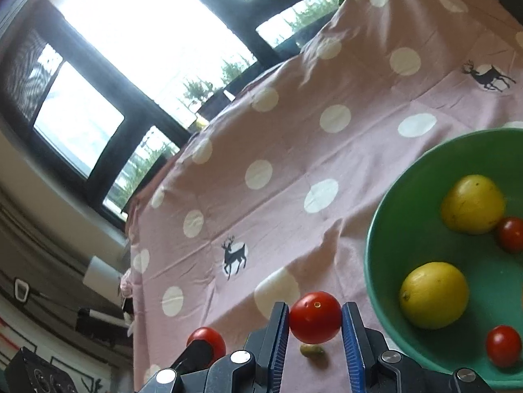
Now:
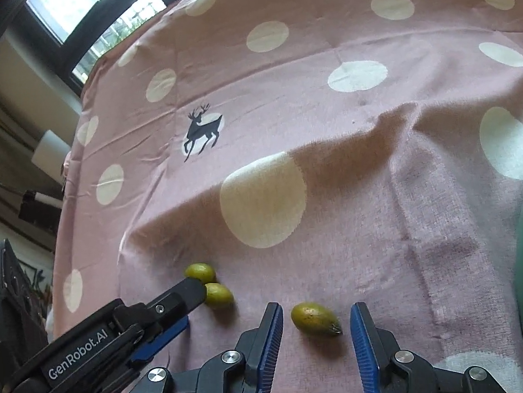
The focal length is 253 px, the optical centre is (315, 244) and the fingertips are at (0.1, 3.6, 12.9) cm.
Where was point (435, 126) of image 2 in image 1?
[354, 228]
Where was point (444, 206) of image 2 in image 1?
[356, 275]
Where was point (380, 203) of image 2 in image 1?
[333, 282]
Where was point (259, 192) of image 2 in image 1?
[274, 293]
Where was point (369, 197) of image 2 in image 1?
[329, 281]
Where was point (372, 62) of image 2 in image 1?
[328, 180]
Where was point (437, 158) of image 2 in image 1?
[352, 249]
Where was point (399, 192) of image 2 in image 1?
[338, 275]
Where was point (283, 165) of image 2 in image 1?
[284, 275]
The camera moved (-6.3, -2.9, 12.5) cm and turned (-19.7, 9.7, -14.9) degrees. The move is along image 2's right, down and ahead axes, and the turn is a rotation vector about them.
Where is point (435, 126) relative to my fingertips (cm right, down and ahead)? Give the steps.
Match in image 1: (354, 228)
Lens distortion: too large to triangulate
Depth by eye: about 13.2 cm
Right of the camera: about 7.5 cm
Down from the camera: about -7.4 cm
Offset = (right, down, depth) - fingertips = (7.5, -7.4, 13.2) - (0.1, 3.6, 12.9) = (7.4, -11.0, 0.3) cm
If I closed now, would that point be between the fingertips? no
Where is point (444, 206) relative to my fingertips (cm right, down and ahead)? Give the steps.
Match in image 1: (356, 275)
Lens distortion: too large to triangulate
Depth by eye: about 11.2 cm
Right of the camera: about 6.4 cm
Down from the camera: about -1.9 cm
Offset = (right, down, depth) - fingertips = (6.4, -1.9, 11.2) - (0.1, 3.6, 12.9) = (6.3, -5.5, -1.7) cm
If I closed now, would that point be between the fingertips? no
